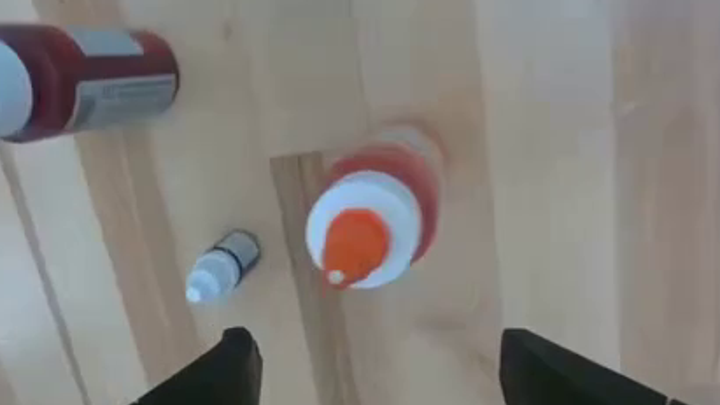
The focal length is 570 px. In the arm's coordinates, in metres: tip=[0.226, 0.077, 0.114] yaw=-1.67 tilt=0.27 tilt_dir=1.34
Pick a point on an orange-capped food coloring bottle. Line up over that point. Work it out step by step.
Orange-capped food coloring bottle: at (365, 225)
Where the gripper would land: (440, 199)
Gap right in the picture ≈ -0.009 m
Gap up in the picture ≈ 0.017 m, ignoring height (the point only appears below the landing spot because of the viewpoint)
Picture right, in the arm's axes = (cos(yaw), sin(yaw)) = (cos(-1.67), sin(-1.67)) = (-0.099, -0.995)
Picture up, in the arm's axes = (-sin(yaw), cos(yaw)) = (0.995, -0.099)
Move = gap right · picture right + gap up · picture up = -0.009 · (-0.099, -0.995) + 0.017 · (0.995, -0.099) = (0.018, 0.007) m
Target = tip + move = (0.226, 0.077) + (0.018, 0.007) = (0.244, 0.084) m
Distance to move = √(0.018² + 0.007²) = 0.019 m
Already lined up (within 0.02 m)? 0.019 < 0.02, so yes
